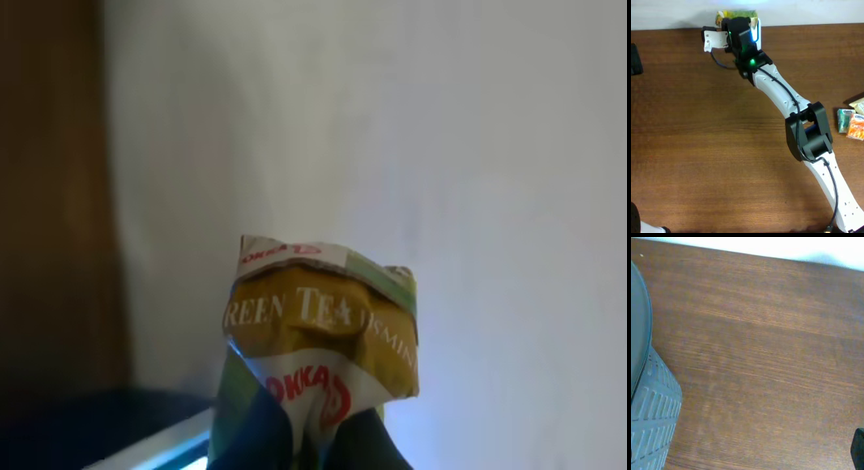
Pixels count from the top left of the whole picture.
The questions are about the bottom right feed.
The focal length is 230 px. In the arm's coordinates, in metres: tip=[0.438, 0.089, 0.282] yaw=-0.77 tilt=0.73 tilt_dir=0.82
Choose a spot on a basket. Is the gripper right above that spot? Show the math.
Basket: at (634, 320)
Where the gripper would land: (744, 431)
Gap right in the picture ≈ -0.062 m
Gap up in the picture ≈ 0.065 m
Picture right, in the arm's axes = (cos(yaw), sin(yaw)) = (cos(-0.77), sin(-0.77)) = (0.718, -0.696)
Picture up, in the arm's axes = (-sin(yaw), cos(yaw)) = (0.696, 0.718)
Move = gap right · picture right + gap up · picture up = -0.062 · (0.718, -0.696) + 0.065 · (0.696, 0.718) = (0.001, 0.090) m
Target = tip + move = (0.438, 0.089) + (0.001, 0.090) = (0.439, 0.179) m
Length of the move = √(0.001² + 0.090²) = 0.090 m
Lined up (within 0.02 m)? 0.090 ≥ 0.02, so no
